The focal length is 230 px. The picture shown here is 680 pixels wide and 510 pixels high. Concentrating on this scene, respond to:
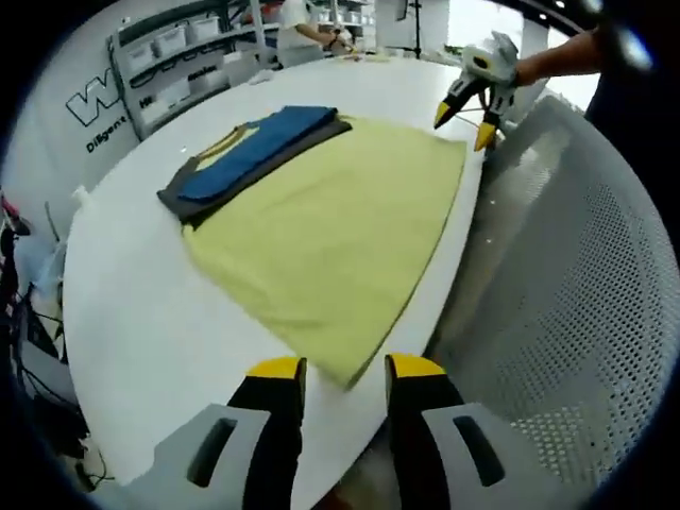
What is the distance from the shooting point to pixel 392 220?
0.694 ft

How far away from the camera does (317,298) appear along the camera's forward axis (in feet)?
0.557

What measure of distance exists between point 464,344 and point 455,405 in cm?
8.1

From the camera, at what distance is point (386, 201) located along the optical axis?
22.7 cm

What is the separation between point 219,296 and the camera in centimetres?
17.3

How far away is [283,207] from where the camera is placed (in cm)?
23.0

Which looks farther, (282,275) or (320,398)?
(282,275)

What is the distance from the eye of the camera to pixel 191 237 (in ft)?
0.706

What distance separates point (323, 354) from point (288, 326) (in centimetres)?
3.3

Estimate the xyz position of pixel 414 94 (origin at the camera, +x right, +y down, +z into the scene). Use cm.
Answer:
(19.5, -44.3, 48.7)

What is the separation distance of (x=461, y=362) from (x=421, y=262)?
90 mm

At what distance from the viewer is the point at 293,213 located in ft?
0.736

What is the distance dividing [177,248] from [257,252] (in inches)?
4.46

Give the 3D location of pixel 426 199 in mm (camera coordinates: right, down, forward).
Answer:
(89, -60, 228)

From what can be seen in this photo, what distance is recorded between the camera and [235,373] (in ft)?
0.448

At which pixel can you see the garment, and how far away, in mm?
(260,154), 293 mm

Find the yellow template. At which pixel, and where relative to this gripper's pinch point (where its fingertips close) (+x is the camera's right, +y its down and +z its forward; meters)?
[340,239], offset (-0.001, -0.064, 0.077)

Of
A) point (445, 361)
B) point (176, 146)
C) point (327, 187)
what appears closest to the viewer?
point (445, 361)

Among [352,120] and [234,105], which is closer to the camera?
[352,120]

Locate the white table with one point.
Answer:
[149, 329]
